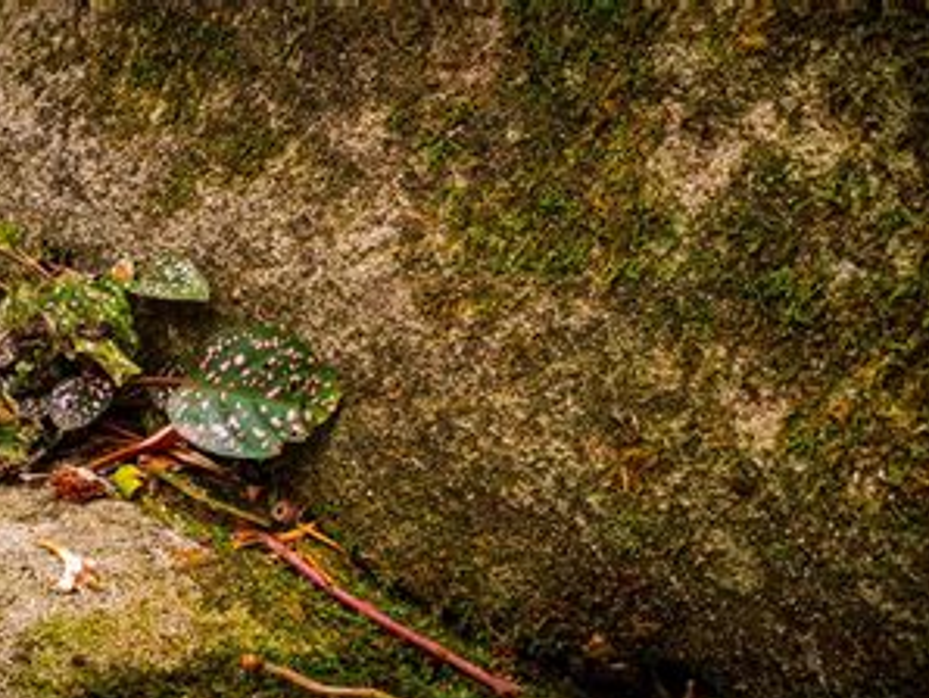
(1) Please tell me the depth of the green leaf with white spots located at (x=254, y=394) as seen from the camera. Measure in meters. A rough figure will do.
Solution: approximately 0.29 m
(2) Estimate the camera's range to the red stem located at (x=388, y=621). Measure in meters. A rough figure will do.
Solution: approximately 0.27 m
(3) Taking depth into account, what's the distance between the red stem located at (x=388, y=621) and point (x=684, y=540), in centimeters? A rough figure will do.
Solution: approximately 8 cm
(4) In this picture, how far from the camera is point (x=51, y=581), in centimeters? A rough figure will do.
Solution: approximately 27 cm
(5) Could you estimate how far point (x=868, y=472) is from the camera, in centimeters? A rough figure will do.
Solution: approximately 23 cm
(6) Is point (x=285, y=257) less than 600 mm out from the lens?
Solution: yes
